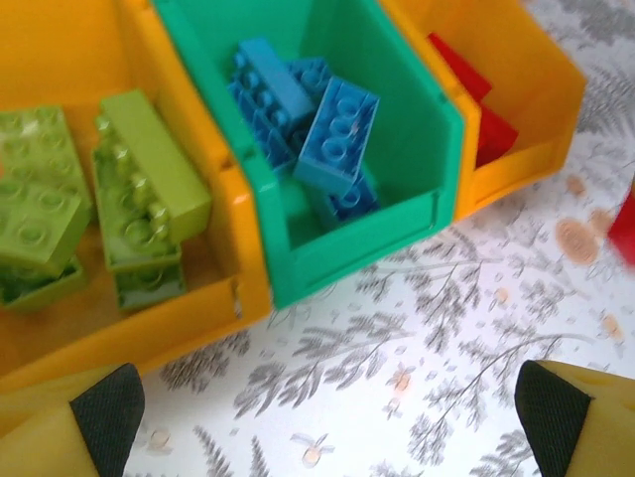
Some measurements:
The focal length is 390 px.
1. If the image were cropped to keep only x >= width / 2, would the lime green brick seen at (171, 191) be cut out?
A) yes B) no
A)
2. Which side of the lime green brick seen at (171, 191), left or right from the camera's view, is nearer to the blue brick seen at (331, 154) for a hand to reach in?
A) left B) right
B)
